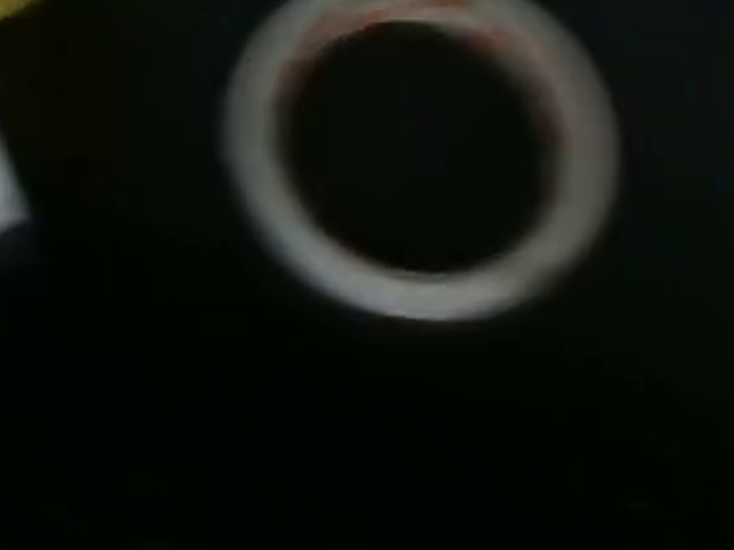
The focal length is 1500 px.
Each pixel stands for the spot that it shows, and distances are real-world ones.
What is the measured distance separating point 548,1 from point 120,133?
127mm

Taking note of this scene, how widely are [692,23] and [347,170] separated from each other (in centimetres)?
10.7

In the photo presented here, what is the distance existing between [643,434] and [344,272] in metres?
0.088

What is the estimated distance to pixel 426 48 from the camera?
0.423m

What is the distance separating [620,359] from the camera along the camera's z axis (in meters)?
0.405

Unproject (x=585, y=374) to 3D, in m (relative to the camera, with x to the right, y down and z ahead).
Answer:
(0.057, 0.026, 0.403)

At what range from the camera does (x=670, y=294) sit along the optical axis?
0.411m

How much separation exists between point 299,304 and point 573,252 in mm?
75

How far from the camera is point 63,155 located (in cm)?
40.6

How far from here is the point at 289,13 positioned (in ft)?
1.386

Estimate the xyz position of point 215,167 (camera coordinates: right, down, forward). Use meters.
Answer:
(-0.041, -0.029, 0.408)

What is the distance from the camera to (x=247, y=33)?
42.0 cm

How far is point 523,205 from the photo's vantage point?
41.4 centimetres

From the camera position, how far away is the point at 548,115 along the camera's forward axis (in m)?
0.420

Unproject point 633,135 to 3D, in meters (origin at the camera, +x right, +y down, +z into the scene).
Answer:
(0.073, -0.039, 0.422)

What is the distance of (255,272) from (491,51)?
0.092 meters

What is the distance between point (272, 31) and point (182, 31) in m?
0.025

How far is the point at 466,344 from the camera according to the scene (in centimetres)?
40.2
